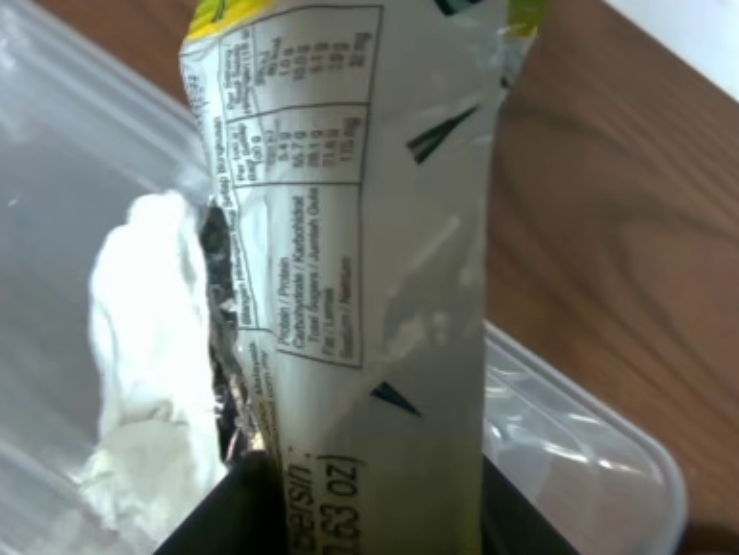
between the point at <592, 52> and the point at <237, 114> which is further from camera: the point at <592, 52>
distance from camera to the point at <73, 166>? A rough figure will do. approximately 261 mm
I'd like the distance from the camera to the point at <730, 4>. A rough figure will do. approximately 289 mm
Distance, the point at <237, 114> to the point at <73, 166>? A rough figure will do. approximately 220 mm
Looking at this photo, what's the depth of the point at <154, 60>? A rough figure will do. approximately 279 mm
